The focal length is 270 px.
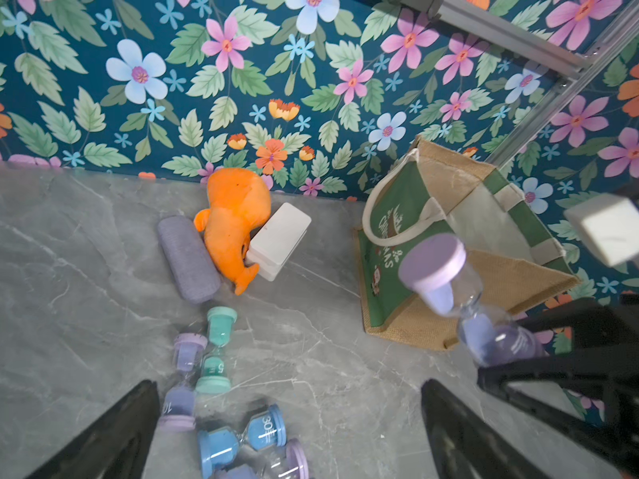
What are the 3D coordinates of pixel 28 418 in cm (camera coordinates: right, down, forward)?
(-31.5, 18.2, 25.9)

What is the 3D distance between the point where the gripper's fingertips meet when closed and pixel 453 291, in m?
0.136

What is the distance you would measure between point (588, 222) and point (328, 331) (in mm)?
370

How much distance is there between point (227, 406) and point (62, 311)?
0.819 feet

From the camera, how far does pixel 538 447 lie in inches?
19.56

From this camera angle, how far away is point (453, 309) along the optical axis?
0.636ft

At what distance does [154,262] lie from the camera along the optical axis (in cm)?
41.3

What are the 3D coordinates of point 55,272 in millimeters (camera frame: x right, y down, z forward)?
(-379, 43, 348)

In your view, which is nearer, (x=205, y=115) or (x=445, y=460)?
(x=445, y=460)

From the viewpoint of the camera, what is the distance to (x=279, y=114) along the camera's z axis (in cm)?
51.4

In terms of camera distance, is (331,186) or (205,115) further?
(331,186)

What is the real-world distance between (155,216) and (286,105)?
1.019 feet

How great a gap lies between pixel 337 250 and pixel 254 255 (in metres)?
0.204

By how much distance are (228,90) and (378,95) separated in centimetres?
28.9

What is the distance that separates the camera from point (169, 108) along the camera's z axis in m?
0.450

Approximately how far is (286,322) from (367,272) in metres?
0.195

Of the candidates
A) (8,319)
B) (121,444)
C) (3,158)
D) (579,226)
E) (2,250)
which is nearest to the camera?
(121,444)

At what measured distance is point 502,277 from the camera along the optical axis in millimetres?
389

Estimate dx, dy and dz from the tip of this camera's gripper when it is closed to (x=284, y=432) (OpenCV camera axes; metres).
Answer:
(-0.034, 0.166, 0.225)

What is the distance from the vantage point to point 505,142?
729mm

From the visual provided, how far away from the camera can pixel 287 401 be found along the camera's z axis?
0.376 meters

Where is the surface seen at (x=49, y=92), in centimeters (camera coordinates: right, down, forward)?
(-42.2, -21.7, 38.0)

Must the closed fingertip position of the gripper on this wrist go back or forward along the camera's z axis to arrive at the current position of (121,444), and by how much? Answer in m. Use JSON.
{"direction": "back", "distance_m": 0.027}

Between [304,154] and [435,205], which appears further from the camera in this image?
[304,154]

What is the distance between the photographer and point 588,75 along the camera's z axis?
0.605 metres

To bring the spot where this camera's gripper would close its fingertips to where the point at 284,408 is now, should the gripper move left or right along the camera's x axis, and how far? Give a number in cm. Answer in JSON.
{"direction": "left", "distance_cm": 4.0}

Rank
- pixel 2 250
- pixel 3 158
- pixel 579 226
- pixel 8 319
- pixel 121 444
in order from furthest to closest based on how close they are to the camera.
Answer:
pixel 3 158
pixel 2 250
pixel 8 319
pixel 579 226
pixel 121 444
